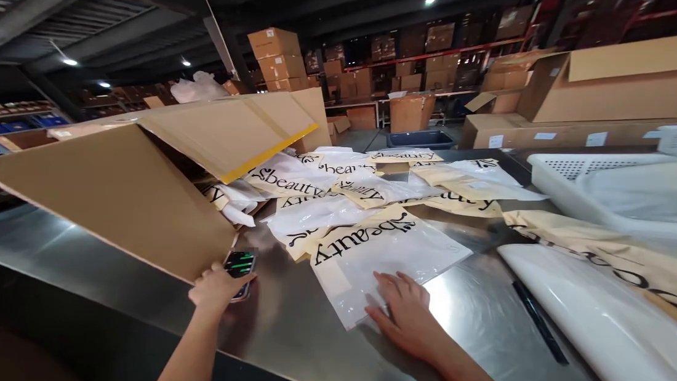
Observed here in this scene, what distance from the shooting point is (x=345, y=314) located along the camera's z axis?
1.265 ft

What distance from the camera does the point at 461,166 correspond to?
0.797 m

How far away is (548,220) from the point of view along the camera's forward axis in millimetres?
391

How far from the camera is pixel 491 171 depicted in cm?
75.1

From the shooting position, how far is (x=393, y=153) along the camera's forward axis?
3.335 ft

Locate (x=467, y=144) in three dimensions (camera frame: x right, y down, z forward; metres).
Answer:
(1.151, -0.544, 1.768)

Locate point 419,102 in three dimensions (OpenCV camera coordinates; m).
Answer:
(1.271, -1.839, 3.050)

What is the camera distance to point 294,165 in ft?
2.846

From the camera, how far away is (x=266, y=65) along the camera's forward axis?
2836 mm

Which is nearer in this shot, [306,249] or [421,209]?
[306,249]

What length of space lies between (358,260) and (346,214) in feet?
0.608

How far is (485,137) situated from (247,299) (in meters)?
2.012

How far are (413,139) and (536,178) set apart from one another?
1.134 meters

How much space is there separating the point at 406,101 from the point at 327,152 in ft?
9.223

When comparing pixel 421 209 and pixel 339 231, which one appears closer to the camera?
pixel 339 231

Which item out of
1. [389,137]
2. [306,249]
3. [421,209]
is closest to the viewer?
[306,249]

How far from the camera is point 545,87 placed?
1.427 m

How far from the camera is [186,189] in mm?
466

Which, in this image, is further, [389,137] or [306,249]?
[389,137]

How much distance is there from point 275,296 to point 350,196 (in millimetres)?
600

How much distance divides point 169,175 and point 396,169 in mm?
875

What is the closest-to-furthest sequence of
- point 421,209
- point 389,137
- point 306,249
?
point 306,249
point 421,209
point 389,137

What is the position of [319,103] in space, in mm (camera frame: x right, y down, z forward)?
(-102, -602, 990)
